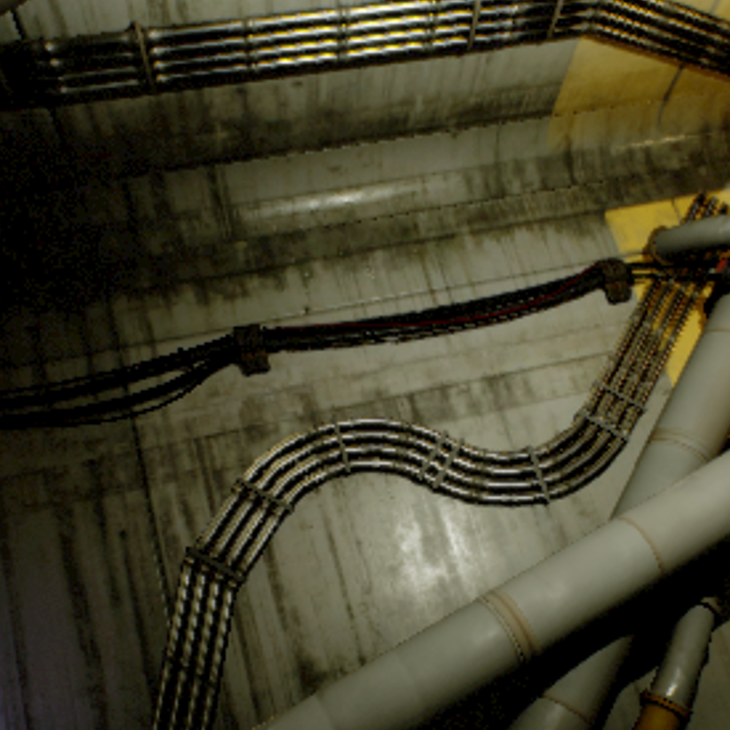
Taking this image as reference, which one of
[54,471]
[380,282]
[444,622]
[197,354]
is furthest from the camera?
[380,282]

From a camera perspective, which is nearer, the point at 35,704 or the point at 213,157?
the point at 35,704

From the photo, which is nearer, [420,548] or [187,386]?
[420,548]

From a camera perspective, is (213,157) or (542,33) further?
(213,157)

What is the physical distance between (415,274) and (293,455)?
6.11 feet

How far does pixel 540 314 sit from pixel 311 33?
2.66 metres

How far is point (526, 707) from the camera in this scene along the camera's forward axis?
4.92 meters

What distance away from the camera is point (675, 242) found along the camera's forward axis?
6.80m

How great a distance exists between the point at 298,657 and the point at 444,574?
1.18 metres

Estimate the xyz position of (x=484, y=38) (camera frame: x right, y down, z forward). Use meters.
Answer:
(0.84, -2.19, 6.25)

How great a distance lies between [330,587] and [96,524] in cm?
168

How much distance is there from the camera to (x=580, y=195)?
7.50 meters

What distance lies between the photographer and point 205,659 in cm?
546

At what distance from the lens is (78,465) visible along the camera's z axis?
6.10m

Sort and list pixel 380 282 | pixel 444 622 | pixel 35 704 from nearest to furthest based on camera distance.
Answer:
1. pixel 444 622
2. pixel 35 704
3. pixel 380 282

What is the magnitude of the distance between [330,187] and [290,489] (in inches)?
101

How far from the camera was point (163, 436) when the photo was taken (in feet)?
20.5

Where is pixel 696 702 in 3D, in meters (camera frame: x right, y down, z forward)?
(2.35, 2.39, 5.58)

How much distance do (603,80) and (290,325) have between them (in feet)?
10.4

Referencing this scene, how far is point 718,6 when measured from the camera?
669 centimetres

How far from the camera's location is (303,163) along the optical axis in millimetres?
7033

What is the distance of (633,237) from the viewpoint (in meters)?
7.34

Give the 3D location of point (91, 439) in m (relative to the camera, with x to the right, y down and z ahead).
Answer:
(-1.94, 0.58, 6.20)
